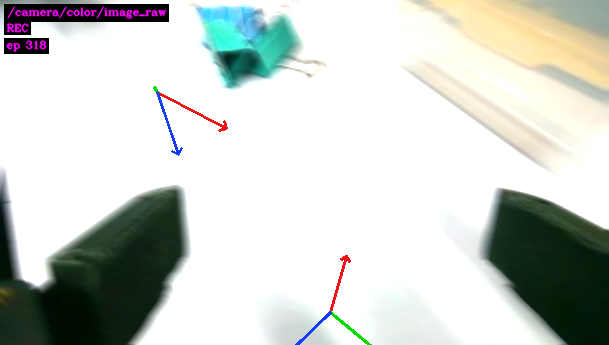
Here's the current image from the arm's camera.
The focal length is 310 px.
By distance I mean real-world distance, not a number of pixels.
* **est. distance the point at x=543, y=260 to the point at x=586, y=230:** 1.1 centimeters.
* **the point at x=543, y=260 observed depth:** 7.0 centimeters.
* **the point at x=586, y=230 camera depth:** 6.5 centimeters.
